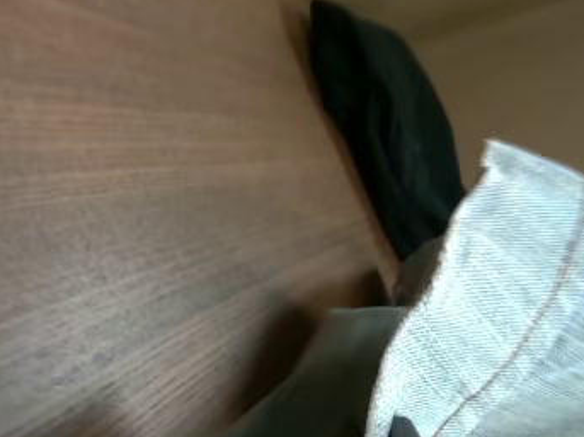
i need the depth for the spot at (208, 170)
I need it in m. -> 0.276 m
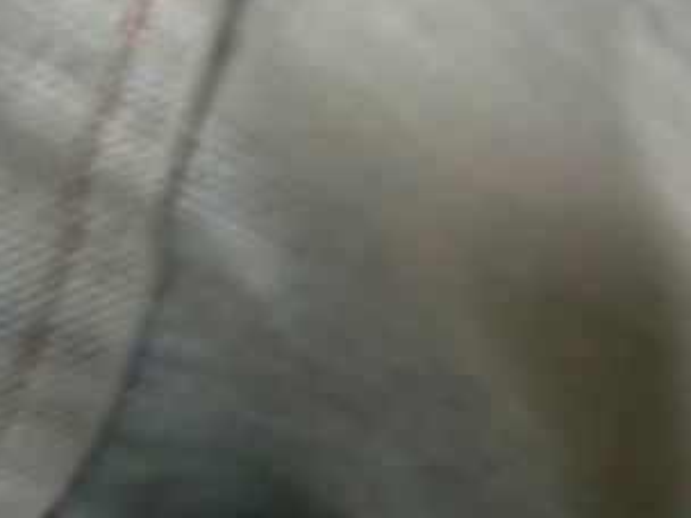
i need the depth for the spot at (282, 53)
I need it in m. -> 0.090 m
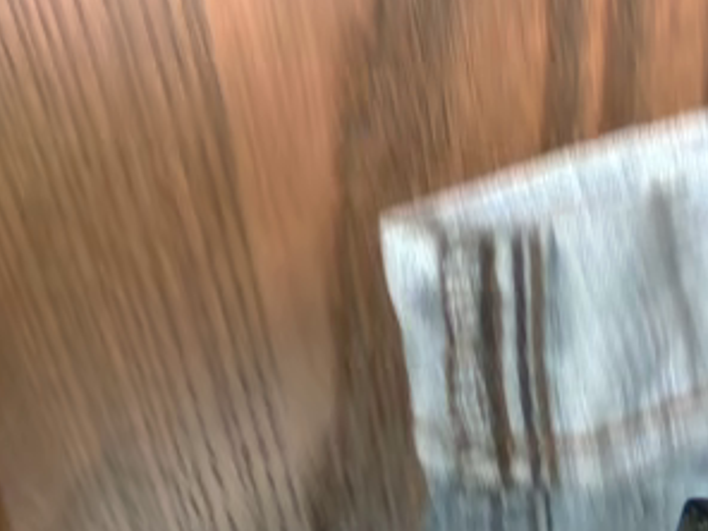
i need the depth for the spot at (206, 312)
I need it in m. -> 0.122 m
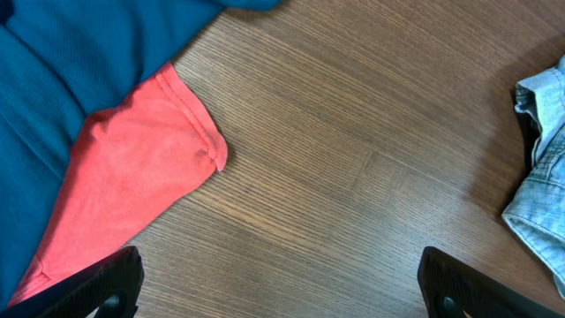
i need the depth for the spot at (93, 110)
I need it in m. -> 0.177 m
